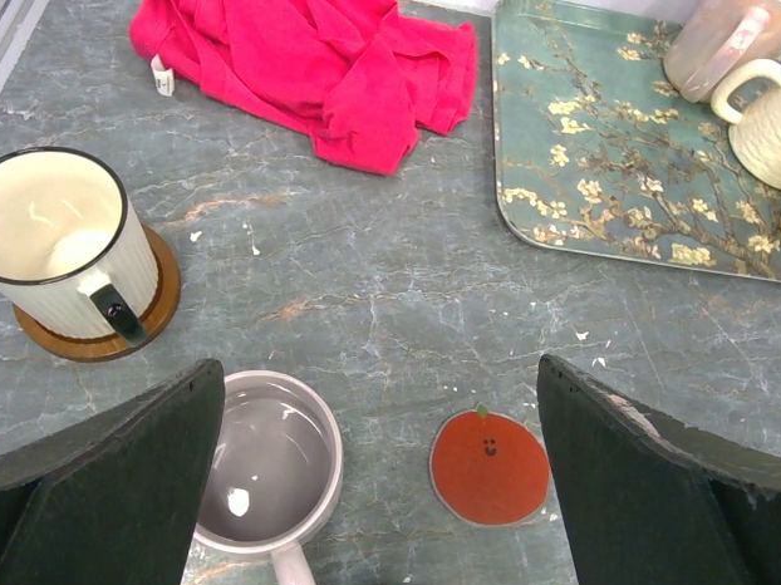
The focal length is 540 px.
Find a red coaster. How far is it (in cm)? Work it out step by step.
Pixel: (489, 467)
Edges: (433, 445), (546, 494)
Apparent span = √((546 − 433)² + (494 − 445)²) = 123 px
True span ≈ 8.7 cm
Distance from the camera = focal length × true span ÷ apparent span = 540 × 8.7 ÷ 123 = 38.2 cm
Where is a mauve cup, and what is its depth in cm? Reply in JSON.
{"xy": [265, 457], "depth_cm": 35.5}
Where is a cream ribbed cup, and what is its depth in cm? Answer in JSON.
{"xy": [58, 245], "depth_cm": 36.2}
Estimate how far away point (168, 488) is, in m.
0.110
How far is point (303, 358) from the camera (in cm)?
39.3
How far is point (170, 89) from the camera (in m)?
0.460
